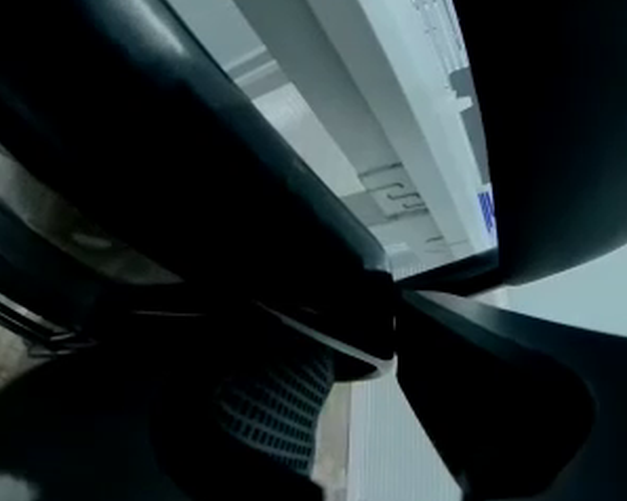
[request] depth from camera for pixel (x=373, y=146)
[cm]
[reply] 21.1 centimeters.
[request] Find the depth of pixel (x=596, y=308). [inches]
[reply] 40.8 inches.
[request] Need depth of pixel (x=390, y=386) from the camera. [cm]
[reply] 140.8 centimeters.
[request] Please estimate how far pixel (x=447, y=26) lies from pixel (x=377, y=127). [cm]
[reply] 61.2 centimeters.
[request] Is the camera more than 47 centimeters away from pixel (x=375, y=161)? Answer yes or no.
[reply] No.
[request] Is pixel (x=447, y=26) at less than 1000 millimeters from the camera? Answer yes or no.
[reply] Yes.
